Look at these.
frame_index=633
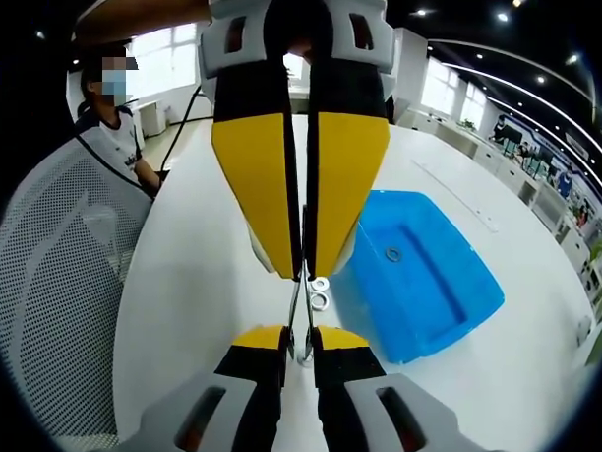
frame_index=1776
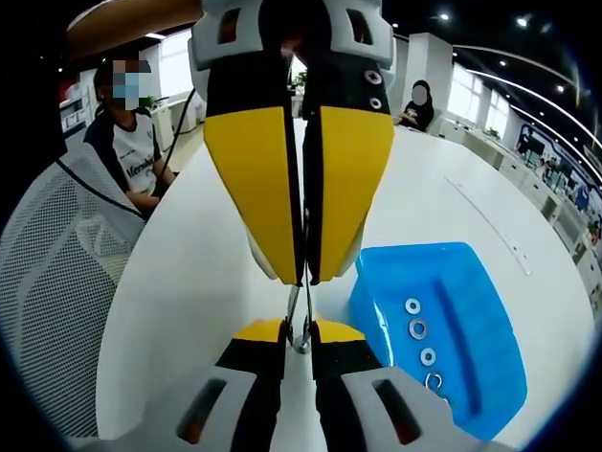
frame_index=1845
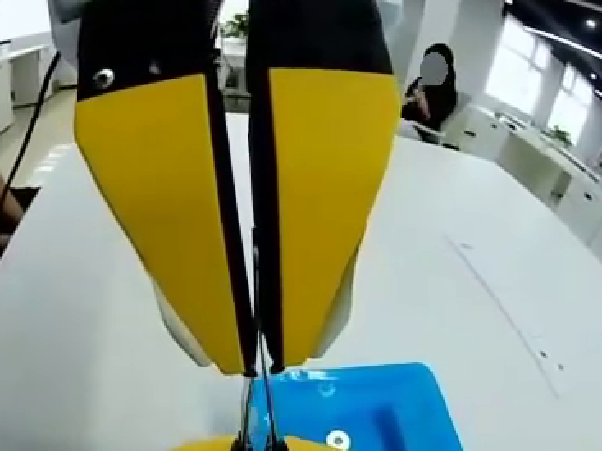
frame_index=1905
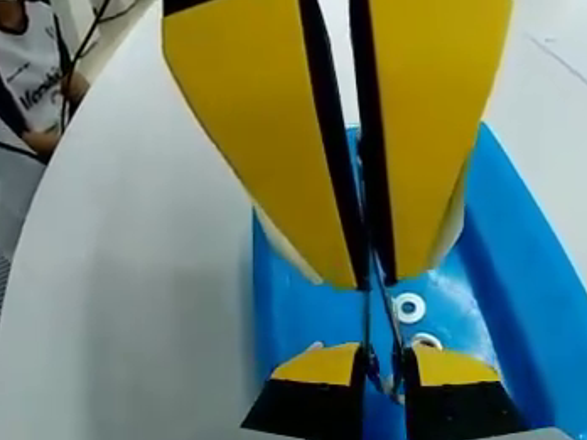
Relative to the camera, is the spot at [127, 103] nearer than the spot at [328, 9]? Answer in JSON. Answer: {"answer": true}
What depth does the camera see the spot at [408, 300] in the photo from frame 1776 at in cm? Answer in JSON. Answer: {"answer_cm": 15.5}
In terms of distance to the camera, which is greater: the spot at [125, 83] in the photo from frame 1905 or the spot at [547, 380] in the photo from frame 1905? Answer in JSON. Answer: {"answer": "spot at [125, 83] in the photo from frame 1905"}
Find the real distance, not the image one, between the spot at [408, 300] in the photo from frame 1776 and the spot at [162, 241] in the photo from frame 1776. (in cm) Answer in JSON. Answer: {"answer_cm": 27.0}
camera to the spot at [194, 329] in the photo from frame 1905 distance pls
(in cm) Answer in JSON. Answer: {"answer_cm": 17.8}
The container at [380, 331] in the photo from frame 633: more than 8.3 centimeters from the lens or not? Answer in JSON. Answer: {"answer": true}
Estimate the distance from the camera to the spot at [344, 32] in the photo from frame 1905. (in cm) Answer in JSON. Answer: {"answer_cm": 36.9}
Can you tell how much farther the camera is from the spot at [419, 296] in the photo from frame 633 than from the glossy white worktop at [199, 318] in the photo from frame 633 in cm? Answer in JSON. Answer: {"answer_cm": 2.9}
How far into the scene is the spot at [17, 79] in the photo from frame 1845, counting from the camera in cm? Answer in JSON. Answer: {"answer_cm": 267.0}
